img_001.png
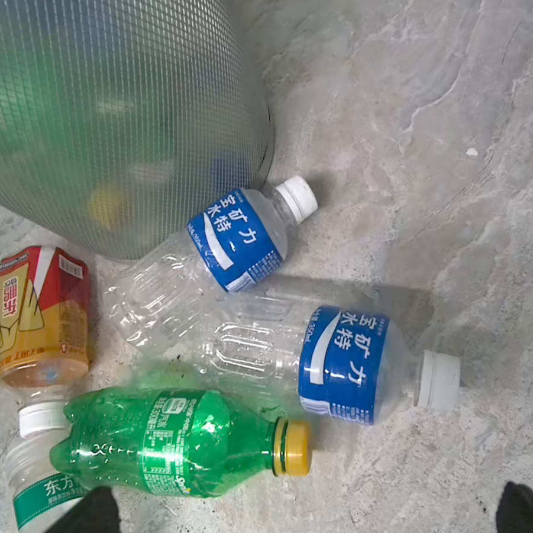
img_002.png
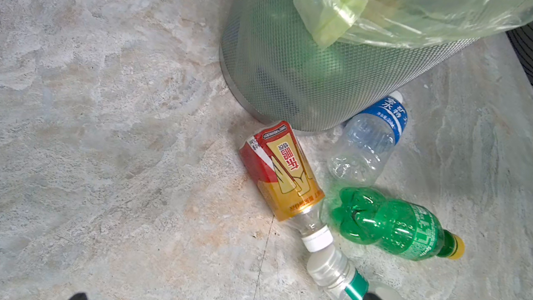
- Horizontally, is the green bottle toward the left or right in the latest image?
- Right
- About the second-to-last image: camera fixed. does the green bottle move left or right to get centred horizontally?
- Right
